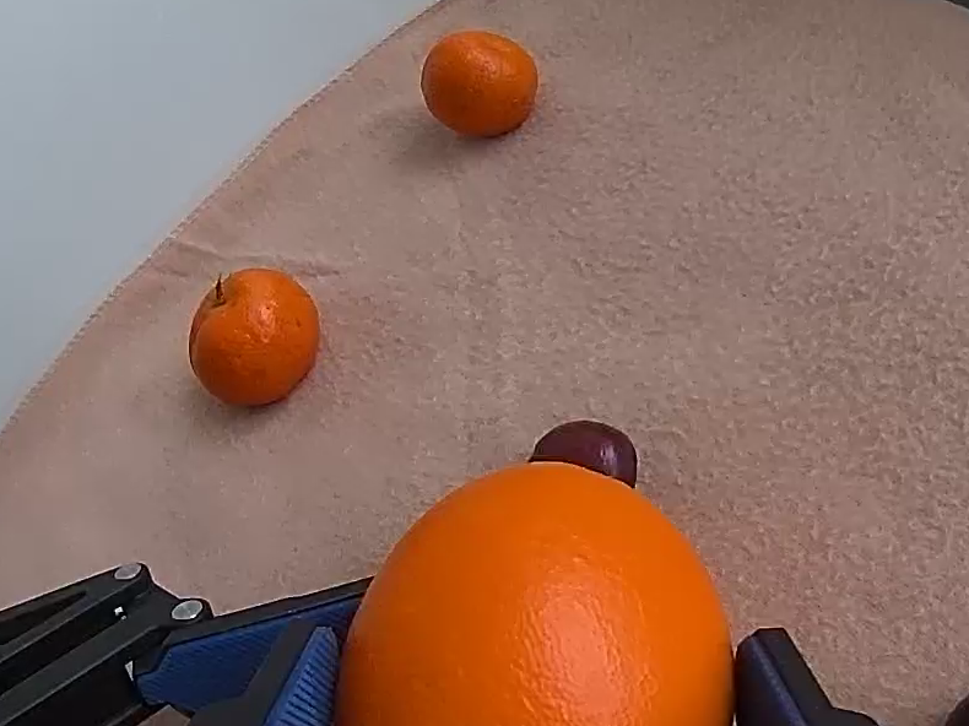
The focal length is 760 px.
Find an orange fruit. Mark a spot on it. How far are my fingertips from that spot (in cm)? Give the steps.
Where the fingertips would meet: pixel (533, 654), depth ≈ 12.9 cm
Orange fruit: pixel (534, 668), depth ≈ 9.6 cm
Ahead = object depth - fingertip depth = 9.6 - 12.9 = -3.3 cm
Right of the fingertips ≈ 0.0 cm
Down from the fingertips ≈ -0.7 cm
Straight-line distance = √(ahead² + right² + down²) = √((-3.3)² + 0.0² + (-0.7)²) = 3.4 cm
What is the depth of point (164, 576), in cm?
20.2
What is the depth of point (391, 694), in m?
0.101
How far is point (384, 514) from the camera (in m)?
0.181
